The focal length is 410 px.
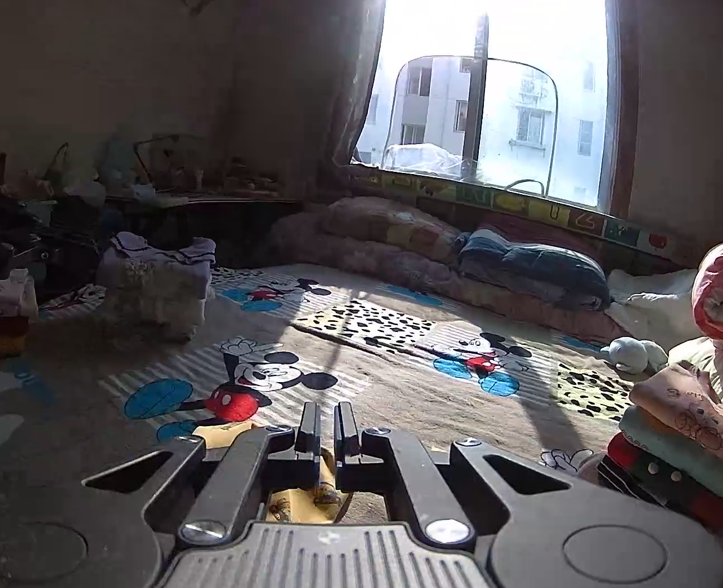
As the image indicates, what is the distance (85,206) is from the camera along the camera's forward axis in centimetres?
135.1

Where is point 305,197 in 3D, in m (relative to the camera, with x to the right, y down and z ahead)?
(-0.285, -0.502, 2.116)

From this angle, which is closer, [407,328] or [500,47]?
[407,328]

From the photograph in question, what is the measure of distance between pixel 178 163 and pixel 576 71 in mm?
2051

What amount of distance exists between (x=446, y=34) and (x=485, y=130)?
549 millimetres

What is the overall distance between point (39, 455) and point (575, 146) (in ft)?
6.76

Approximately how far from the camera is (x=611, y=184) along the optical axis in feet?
5.07

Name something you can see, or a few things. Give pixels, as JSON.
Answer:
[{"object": "yellow garment", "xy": [300, 500]}]

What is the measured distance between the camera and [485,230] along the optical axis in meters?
1.52

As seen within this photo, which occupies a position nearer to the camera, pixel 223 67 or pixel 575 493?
pixel 575 493

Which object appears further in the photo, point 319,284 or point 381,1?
point 381,1

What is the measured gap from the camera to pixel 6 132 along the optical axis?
3.855 ft

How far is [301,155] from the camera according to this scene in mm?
2074

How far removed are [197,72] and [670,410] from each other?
2451 mm

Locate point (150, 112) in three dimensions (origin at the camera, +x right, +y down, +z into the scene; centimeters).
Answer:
(-105.4, -94.6, 179.0)

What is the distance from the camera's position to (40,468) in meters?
0.33

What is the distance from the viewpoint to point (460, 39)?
1.77 metres

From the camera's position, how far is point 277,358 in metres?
0.74
